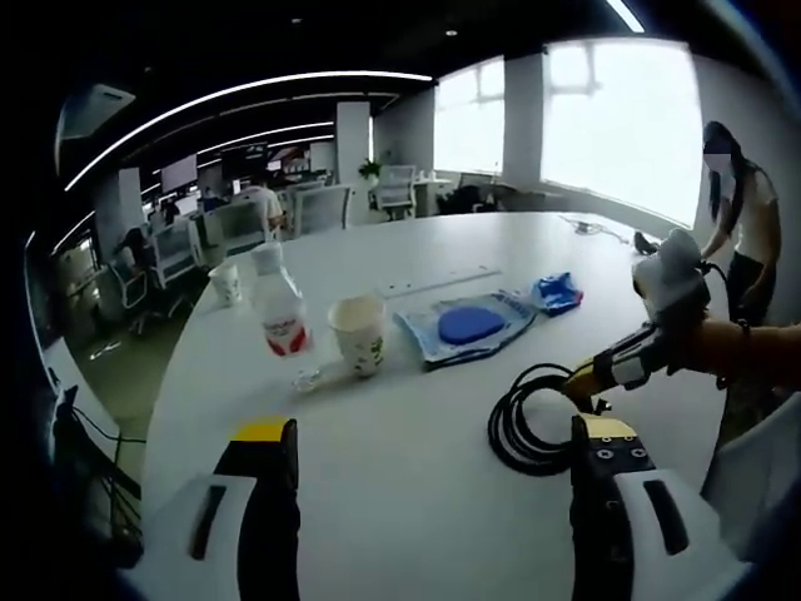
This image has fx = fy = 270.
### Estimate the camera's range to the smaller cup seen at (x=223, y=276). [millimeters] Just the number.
439

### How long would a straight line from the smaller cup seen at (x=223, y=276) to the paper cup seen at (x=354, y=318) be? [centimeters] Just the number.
37.4

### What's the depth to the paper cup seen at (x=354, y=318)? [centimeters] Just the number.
31.8

